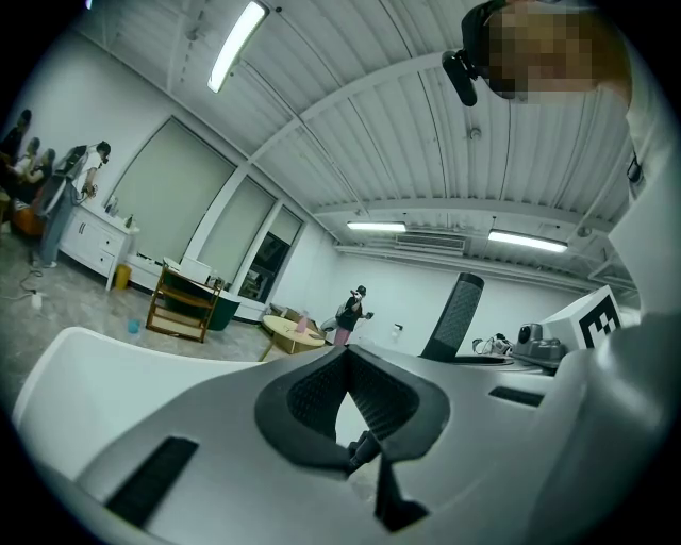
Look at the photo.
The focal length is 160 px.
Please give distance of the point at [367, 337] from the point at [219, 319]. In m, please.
about 2.576 metres
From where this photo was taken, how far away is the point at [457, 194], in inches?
about 66.4 inches
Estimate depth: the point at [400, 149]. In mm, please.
about 1484 millimetres
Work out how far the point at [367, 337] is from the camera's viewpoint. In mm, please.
about 3043 millimetres
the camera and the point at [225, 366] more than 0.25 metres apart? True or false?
true
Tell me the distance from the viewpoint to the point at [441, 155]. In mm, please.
about 1338 millimetres
